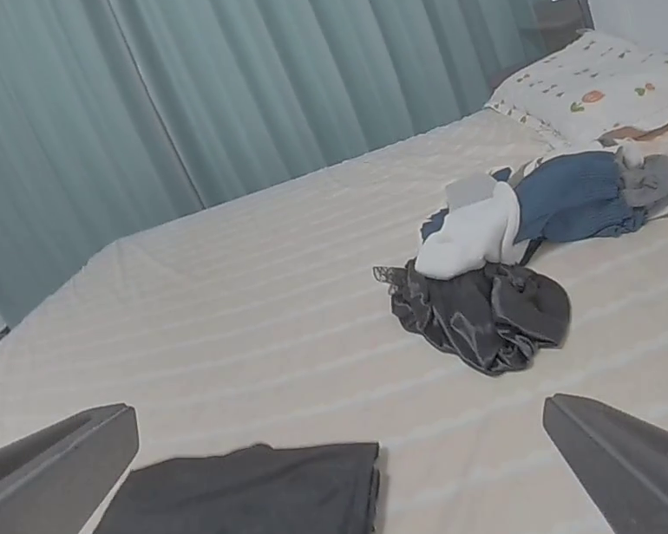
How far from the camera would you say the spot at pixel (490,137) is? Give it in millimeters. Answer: 1120 mm from the camera.
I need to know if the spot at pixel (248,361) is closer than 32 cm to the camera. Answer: no
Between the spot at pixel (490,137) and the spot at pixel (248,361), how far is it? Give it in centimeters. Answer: I get 84.5 cm.
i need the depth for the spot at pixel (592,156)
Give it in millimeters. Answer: Around 580 mm.
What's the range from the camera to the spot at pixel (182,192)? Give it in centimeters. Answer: 195.7 cm, roughly.
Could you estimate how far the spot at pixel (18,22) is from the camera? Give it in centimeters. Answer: The camera is 157.7 cm from the spot at pixel (18,22).
